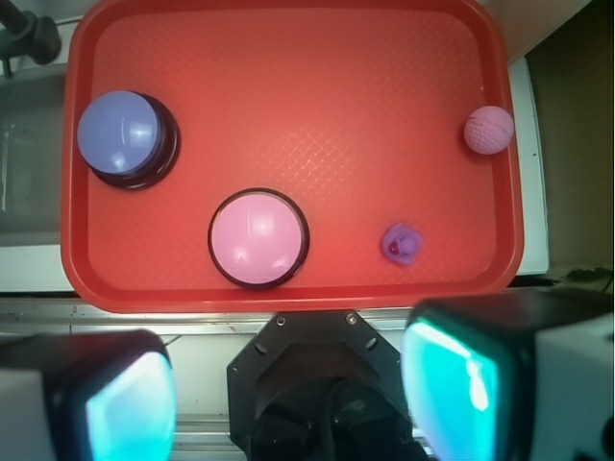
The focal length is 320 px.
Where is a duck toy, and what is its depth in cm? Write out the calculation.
Position in the image: (402, 242)
Endpoints: (392, 260), (410, 227)
Span in the image = sqrt((410 - 392)**2 + (260 - 227)**2) = 38 px
Actual span ~ 3.3 cm
Distance = focal length * actual span / span in the image = 320 * 3.3 / 38 = 27.8 cm
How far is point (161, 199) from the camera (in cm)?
28.0
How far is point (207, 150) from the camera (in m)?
0.28
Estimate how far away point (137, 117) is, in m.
0.25
